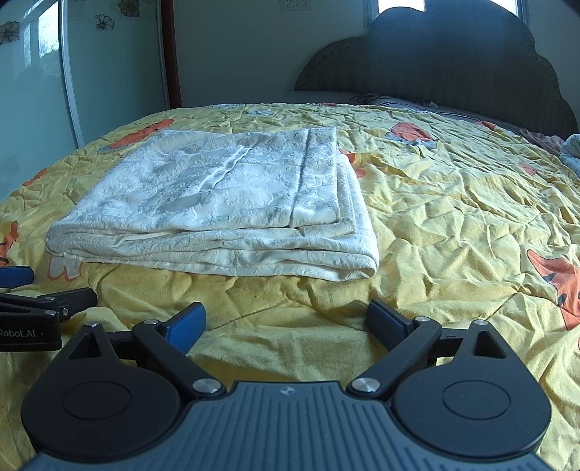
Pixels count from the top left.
3D distance between pixel (298, 19) and pixel (77, 111):
1165 mm.
Euclidean pixel (365, 75)–pixel (287, 53):
434 mm.
pixel (365, 75) range from camera:
1189 mm.
